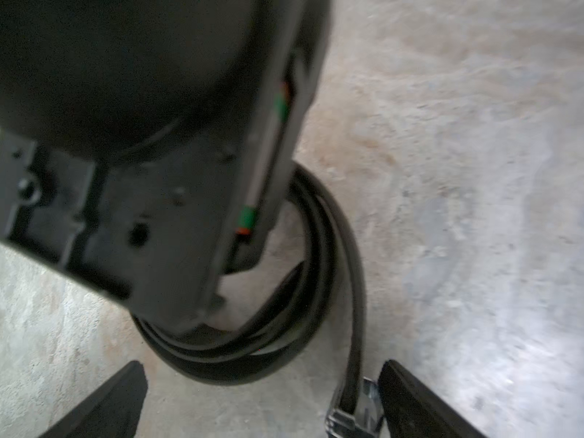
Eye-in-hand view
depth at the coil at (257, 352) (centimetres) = 13
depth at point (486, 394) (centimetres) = 11
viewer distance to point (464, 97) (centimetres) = 13
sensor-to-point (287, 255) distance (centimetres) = 14
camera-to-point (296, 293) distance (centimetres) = 12
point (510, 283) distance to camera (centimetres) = 11
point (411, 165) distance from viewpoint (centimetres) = 13
